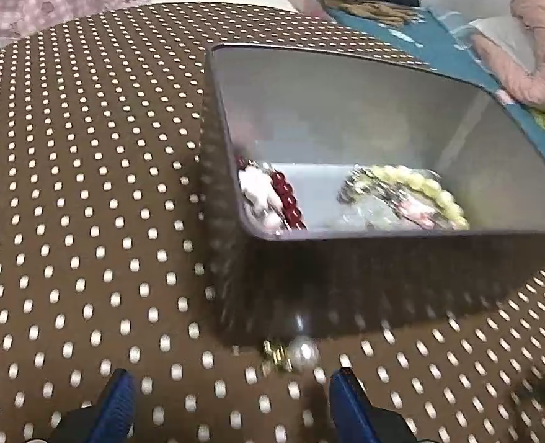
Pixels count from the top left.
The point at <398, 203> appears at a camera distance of 193 mm.
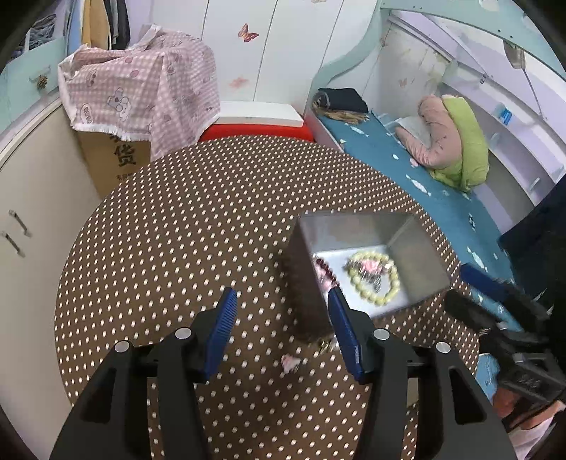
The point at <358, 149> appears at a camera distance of 1041 mm.
